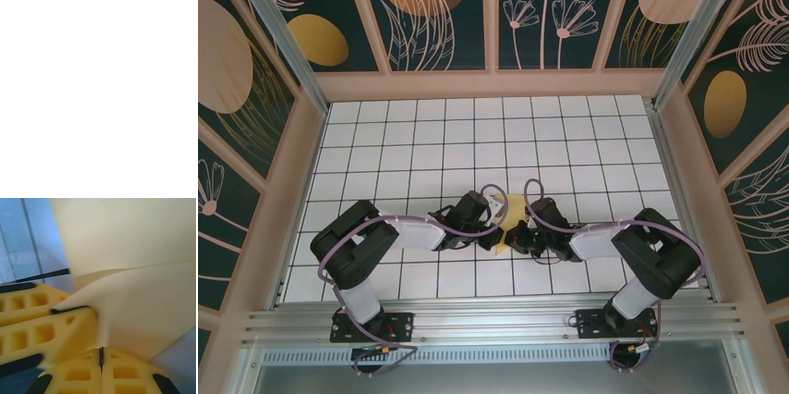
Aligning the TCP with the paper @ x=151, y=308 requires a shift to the right.
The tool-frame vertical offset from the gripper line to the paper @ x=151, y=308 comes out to 3.7 cm up.
